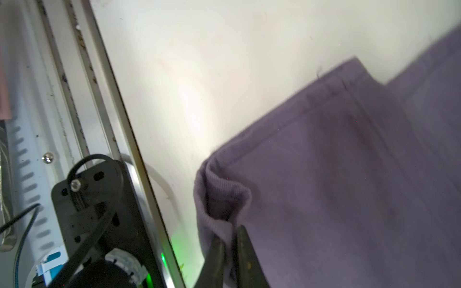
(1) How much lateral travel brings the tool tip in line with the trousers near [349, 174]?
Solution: 8.7 cm to the right
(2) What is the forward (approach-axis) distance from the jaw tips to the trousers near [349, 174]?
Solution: 3.1 cm
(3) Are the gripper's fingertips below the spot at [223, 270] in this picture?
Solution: No
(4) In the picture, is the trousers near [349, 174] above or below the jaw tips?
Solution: Above
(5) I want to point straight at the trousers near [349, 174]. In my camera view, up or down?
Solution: Up
